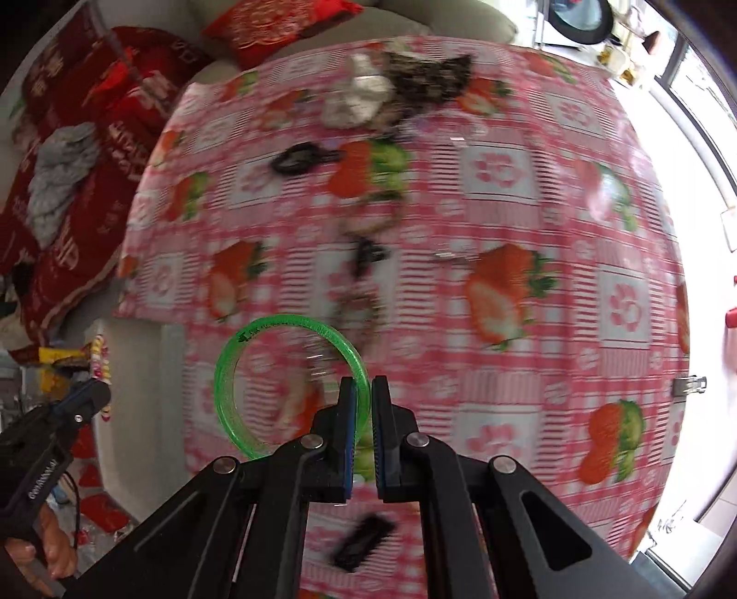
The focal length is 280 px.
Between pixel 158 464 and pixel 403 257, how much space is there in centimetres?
37.6

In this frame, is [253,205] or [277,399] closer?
[277,399]

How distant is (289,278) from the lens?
24.8 cm

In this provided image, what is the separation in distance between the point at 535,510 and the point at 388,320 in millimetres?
180

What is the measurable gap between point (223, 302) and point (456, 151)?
276 mm

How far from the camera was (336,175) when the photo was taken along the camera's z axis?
0.839ft

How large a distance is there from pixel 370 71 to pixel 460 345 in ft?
0.968

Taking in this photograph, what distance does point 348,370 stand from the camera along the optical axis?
8.75 inches

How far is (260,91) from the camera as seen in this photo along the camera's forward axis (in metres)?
0.324

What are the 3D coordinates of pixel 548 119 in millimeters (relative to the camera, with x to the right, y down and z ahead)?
(214, -223, 212)

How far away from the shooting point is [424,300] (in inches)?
8.56

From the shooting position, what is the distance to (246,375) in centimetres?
24.3

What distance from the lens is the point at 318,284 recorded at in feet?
0.789

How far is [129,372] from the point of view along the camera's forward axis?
11.16 inches

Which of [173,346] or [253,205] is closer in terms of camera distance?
[173,346]

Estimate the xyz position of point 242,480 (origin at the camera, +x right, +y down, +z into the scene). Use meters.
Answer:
(-0.032, 0.045, 0.063)

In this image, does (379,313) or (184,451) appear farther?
(184,451)
